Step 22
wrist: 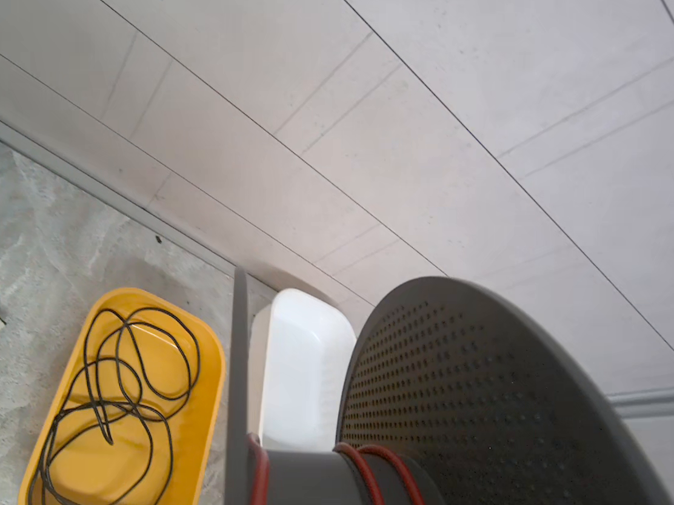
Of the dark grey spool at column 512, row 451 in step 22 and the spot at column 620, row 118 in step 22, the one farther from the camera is the spot at column 620, row 118 in step 22.
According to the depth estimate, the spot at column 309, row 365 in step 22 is 62.0 cm from the camera.
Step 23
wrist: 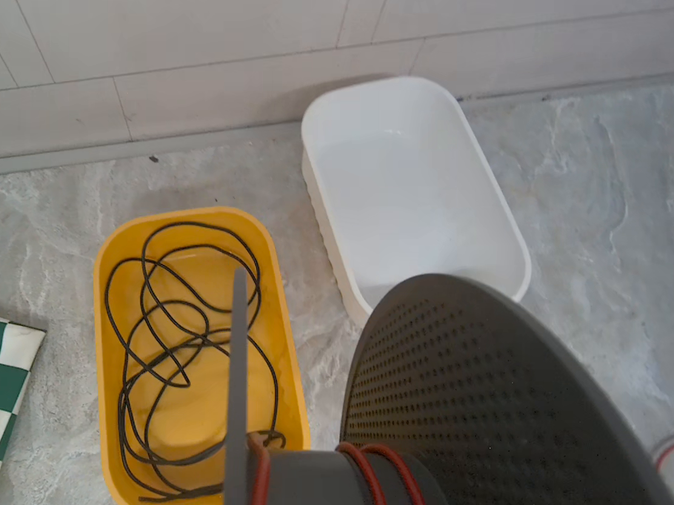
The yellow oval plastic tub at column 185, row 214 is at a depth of 35.8 cm.
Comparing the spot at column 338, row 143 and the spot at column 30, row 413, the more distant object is the spot at column 338, row 143.
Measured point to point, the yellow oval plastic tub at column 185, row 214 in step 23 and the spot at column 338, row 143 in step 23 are 21.1 cm apart.
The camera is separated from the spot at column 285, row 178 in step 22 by 49.2 cm.
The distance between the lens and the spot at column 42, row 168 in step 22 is 42.4 cm.
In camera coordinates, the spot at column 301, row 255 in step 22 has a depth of 59.9 cm.
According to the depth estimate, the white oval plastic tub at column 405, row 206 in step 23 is 49.2 cm from the camera.
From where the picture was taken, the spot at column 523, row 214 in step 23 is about 52.5 cm away.
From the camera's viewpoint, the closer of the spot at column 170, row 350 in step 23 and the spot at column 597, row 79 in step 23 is the spot at column 170, row 350 in step 23.
